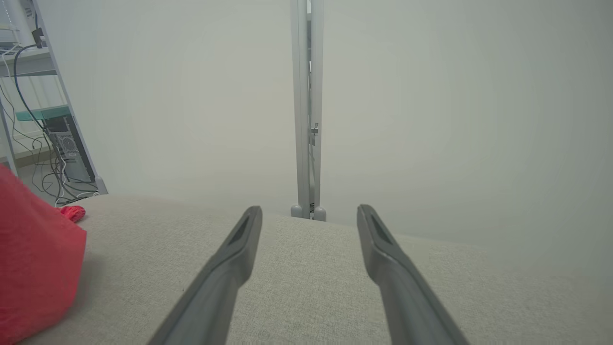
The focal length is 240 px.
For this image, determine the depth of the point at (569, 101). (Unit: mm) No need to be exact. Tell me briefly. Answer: The depth is 448 mm.
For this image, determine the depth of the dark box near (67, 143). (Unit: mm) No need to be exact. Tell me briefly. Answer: The depth is 1527 mm.
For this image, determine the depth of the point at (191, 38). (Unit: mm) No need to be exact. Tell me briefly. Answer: The depth is 653 mm.
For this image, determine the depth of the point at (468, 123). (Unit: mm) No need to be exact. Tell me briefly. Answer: The depth is 529 mm.
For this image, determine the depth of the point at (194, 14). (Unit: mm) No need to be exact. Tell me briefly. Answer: The depth is 624 mm.
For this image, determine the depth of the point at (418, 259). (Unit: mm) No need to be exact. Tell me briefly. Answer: The depth is 349 mm.
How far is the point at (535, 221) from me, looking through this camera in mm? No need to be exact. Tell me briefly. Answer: Looks like 559 mm.
